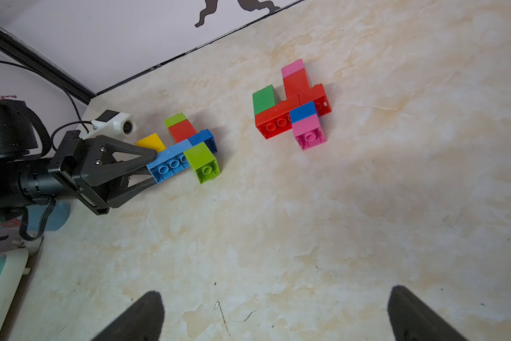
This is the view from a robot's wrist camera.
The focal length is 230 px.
[request] How far ahead of the fingertips, along the gripper's axis, is the light-blue long brick at (x=170, y=164)?
A. 44.4 centimeters B. 12.6 centimeters C. 23.7 centimeters
[reply] C.
[request] Does the light-blue long brick at (x=170, y=164) lie on the left-hand or right-hand side of the gripper?
A. left B. right
[reply] A.
